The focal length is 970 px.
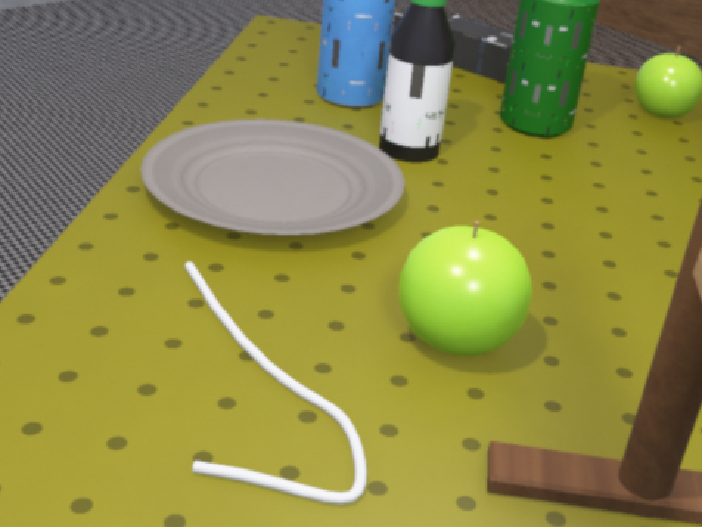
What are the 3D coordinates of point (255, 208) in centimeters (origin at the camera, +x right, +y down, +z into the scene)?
(-7.0, -4.0, 72.3)

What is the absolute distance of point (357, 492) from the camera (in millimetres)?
478

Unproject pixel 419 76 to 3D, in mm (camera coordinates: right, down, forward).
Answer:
(56, -152, 788)

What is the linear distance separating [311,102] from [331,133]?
111mm

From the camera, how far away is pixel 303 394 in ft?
1.77

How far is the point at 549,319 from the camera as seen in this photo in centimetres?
63.6

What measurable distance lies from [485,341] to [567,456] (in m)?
0.09

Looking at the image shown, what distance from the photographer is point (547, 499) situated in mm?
487

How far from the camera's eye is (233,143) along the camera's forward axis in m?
0.81

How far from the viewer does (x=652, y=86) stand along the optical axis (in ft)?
3.10

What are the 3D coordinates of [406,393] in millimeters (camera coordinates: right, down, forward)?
(32, 74, 556)

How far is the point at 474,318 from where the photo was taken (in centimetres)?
55.0

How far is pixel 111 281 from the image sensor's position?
2.068 feet

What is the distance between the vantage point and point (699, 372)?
439 mm

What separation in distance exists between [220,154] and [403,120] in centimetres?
15.4
